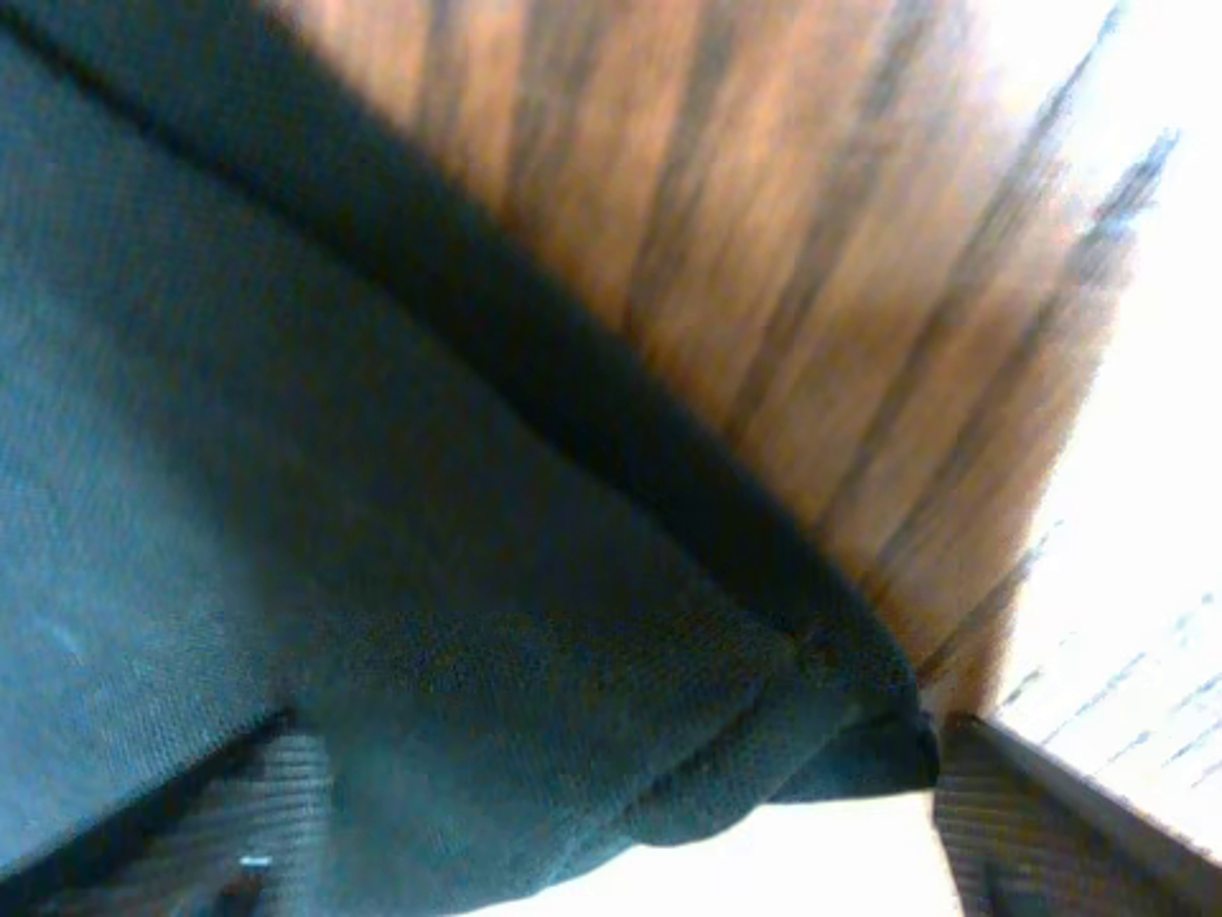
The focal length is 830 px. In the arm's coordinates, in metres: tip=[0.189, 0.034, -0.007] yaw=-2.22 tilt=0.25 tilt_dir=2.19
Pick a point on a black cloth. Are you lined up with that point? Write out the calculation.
Black cloth: pixel (255, 467)
Going straight down, the gripper lands at: (621, 758)
Offset right in the picture: about -0.034 m
Offset up in the picture: about 0.038 m
Picture right, in the arm's axes = (cos(yaw), sin(yaw)) = (cos(-2.22), sin(-2.22)) = (-0.605, -0.797)
Picture up, in the arm's axes = (-sin(yaw), cos(yaw)) = (0.797, -0.605)
Move = offset right * picture right + offset up * picture up = -0.034 * (-0.605, -0.797) + 0.038 * (0.797, -0.605) = (0.051, 0.004) m
Target = tip + move = (0.189, 0.034) + (0.051, 0.004) = (0.240, 0.038) m
Distance to move = sqrt(0.051^2 + 0.004^2) = 0.051 m
Lined up (within 0.02 m)? 0.051 >= 0.02, so no
